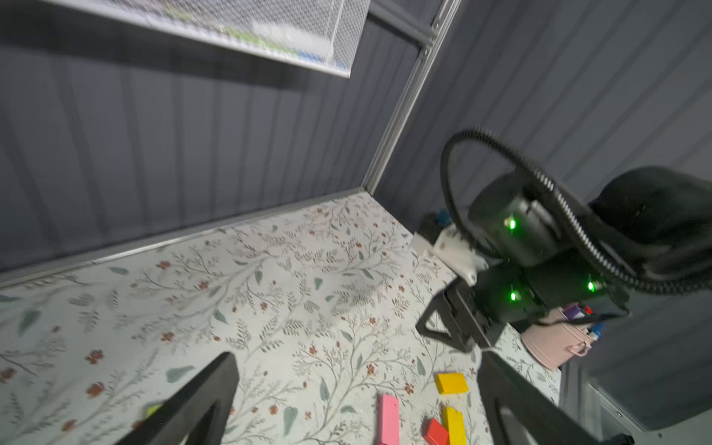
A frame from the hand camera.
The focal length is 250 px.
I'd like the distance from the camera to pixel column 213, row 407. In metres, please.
0.080 m from the camera.

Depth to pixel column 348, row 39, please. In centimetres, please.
Around 36.0 cm.

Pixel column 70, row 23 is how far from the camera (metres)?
About 0.267 m from the camera.

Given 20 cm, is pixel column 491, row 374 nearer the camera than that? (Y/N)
Y.

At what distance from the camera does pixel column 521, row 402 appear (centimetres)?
7.1 cm or so.

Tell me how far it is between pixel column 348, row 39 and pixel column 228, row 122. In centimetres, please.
24.9 cm or so.

